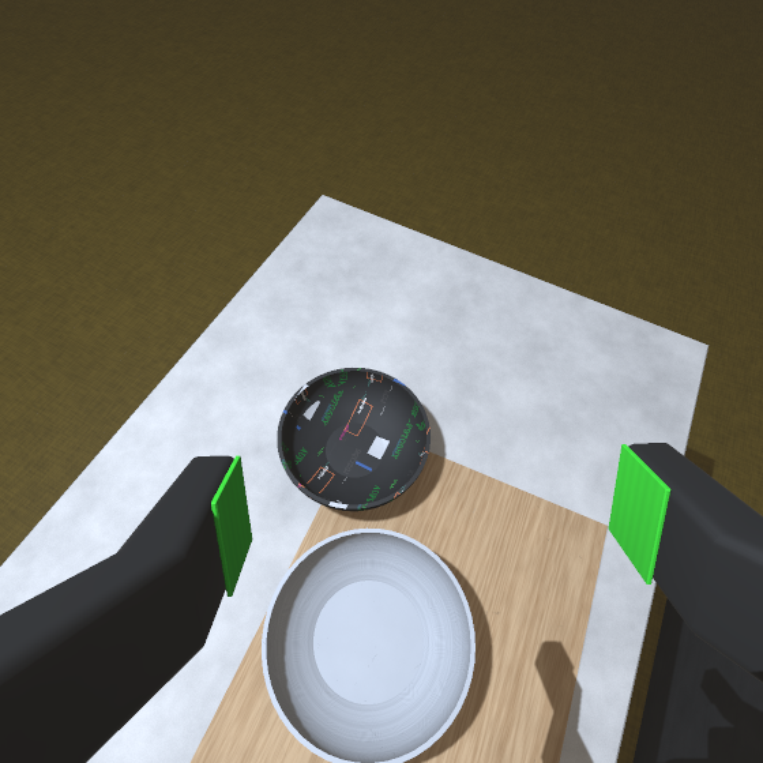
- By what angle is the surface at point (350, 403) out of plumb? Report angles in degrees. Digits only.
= 60
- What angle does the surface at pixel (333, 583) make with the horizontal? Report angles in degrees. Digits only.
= 37
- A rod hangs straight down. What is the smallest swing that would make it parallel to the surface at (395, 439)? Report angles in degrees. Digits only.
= 63
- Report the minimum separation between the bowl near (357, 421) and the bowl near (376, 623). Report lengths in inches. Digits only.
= 0.7
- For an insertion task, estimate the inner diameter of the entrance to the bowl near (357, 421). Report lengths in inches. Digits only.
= 5.2
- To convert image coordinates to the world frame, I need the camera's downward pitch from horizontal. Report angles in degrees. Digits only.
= 60
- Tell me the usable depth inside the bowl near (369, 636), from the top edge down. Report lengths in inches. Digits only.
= 1.8
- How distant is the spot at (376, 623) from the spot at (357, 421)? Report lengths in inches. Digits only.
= 7.3
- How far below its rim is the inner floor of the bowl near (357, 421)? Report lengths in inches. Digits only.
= 1.6
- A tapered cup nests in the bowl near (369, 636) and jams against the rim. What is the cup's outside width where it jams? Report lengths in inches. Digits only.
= 5.9
